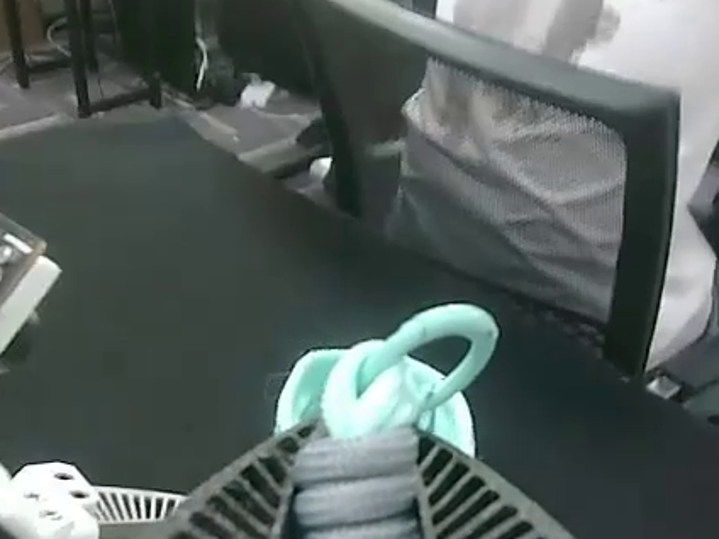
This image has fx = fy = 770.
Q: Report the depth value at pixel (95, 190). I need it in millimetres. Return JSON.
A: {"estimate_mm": 668}
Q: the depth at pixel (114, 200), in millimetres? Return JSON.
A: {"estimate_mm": 659}
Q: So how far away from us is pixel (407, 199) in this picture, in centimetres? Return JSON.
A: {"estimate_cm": 95.3}
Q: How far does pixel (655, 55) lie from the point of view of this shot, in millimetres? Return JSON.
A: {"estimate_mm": 614}
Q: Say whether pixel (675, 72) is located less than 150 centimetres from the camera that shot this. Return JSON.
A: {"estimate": true}
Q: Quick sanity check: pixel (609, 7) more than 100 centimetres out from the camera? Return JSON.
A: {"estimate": false}
